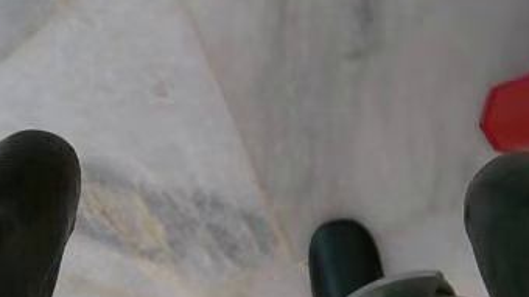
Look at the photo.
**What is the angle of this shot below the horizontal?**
88 deg.

